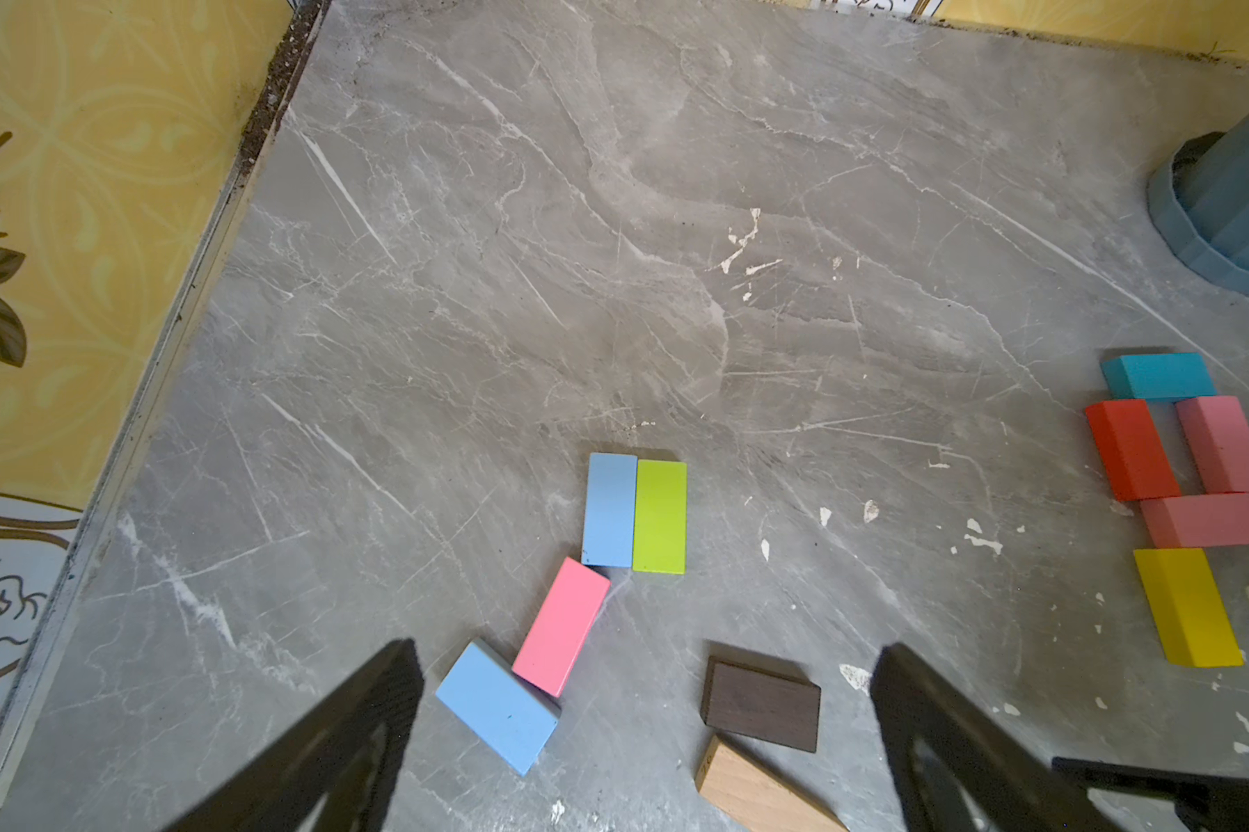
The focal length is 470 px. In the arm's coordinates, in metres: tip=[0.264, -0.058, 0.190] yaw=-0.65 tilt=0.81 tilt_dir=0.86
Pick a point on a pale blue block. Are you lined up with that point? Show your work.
Pale blue block: at (502, 708)
Spot straight below the gripper: (617, 610)
Offset right in the image ≈ -0.059 m
Offset up in the image ≈ -0.043 m
Image right, in the arm's axes = (cos(yaw), sin(yaw)) = (cos(-0.65), sin(-0.65)) = (0.796, -0.605)
Image up, in the arm's axes = (-sin(yaw), cos(yaw)) = (0.605, 0.796)
Move = offset right * image right + offset up * image up = -0.059 * (0.796, -0.605) + (-0.043) * (0.605, 0.796) = (-0.073, 0.001) m
Goal = tip + move = (0.264, -0.058) + (-0.073, 0.001) = (0.191, -0.057) m
Length of the move = sqrt((-0.073)^2 + 0.001^2) = 0.073 m
Lined up (within 0.02 m)? 0.073 >= 0.02, so no
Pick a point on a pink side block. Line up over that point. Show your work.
Pink side block: at (571, 606)
Spot straight below the gripper: (617, 610)
Offset right in the image ≈ -0.025 m
Offset up in the image ≈ 0.002 m
Image right, in the arm's axes = (cos(yaw), sin(yaw)) = (cos(-0.65), sin(-0.65)) = (0.796, -0.605)
Image up, in the arm's axes = (-sin(yaw), cos(yaw)) = (0.605, 0.796)
Move = offset right * image right + offset up * image up = -0.025 * (0.796, -0.605) + 0.002 * (0.605, 0.796) = (-0.019, 0.017) m
Goal = tip + move = (0.264, -0.058) + (-0.019, 0.017) = (0.245, -0.041) m
Length of the move = sqrt((-0.019)^2 + 0.017^2) = 0.025 m
Lined up before moving (within 0.02 m)? 0.025 >= 0.02, so no
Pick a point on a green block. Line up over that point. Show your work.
Green block: at (664, 476)
Spot straight below the gripper: (617, 610)
Offset right in the image ≈ 0.027 m
Offset up in the image ≈ 0.069 m
Image right, in the arm's axes = (cos(yaw), sin(yaw)) = (cos(-0.65), sin(-0.65)) = (0.796, -0.605)
Image up, in the arm's axes = (-sin(yaw), cos(yaw)) = (0.605, 0.796)
Move = offset right * image right + offset up * image up = 0.027 * (0.796, -0.605) + 0.069 * (0.605, 0.796) = (0.063, 0.039) m
Goal = tip + move = (0.264, -0.058) + (0.063, 0.039) = (0.327, -0.019) m
Length of the move = sqrt(0.063^2 + 0.039^2) = 0.074 m
Lined up before moving (within 0.02 m)? 0.074 >= 0.02, so no
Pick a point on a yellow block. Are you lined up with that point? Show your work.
Yellow block: at (1179, 586)
Spot straight below the gripper: (617, 610)
Offset right in the image ≈ 0.331 m
Offset up in the image ≈ 0.011 m
Image right, in the arm's axes = (cos(yaw), sin(yaw)) = (cos(-0.65), sin(-0.65)) = (0.796, -0.605)
Image up, in the arm's axes = (-sin(yaw), cos(yaw)) = (0.605, 0.796)
Move = offset right * image right + offset up * image up = 0.331 * (0.796, -0.605) + 0.011 * (0.605, 0.796) = (0.270, -0.191) m
Goal = tip + move = (0.264, -0.058) + (0.270, -0.191) = (0.534, -0.249) m
Length of the move = sqrt(0.270^2 + (-0.191)^2) = 0.331 m
Lined up (within 0.02 m)? 0.331 >= 0.02, so no
